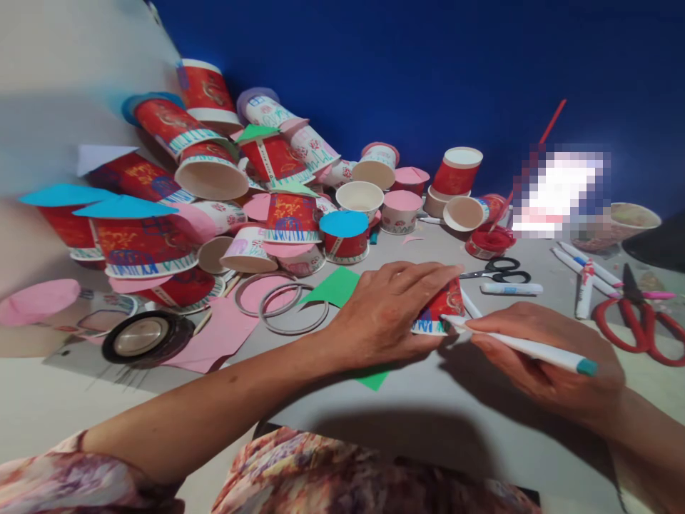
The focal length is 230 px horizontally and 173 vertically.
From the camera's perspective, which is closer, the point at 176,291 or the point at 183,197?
the point at 176,291

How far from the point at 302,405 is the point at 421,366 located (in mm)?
135

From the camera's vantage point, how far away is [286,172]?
0.313 m

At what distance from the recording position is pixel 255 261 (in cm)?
37.7

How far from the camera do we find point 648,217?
265 millimetres

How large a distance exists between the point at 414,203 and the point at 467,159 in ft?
0.345

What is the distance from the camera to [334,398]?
23.9 centimetres

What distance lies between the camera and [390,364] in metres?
0.256

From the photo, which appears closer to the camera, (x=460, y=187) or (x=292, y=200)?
(x=292, y=200)

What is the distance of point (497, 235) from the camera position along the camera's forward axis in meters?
0.324

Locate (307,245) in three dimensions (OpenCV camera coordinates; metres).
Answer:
(-0.042, -0.019, 0.298)

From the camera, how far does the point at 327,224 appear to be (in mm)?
304

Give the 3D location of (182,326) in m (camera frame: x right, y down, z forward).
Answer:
(-0.182, 0.107, 0.296)

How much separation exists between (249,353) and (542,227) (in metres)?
0.470

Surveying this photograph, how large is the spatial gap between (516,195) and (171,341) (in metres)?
0.543

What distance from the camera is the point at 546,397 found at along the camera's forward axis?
5.31 inches

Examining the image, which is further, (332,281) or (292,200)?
(332,281)

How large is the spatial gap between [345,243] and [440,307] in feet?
0.535

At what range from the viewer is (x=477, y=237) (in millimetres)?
327

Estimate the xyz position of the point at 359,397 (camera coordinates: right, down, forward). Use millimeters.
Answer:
(18, 196, 236)

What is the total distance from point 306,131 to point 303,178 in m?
0.087
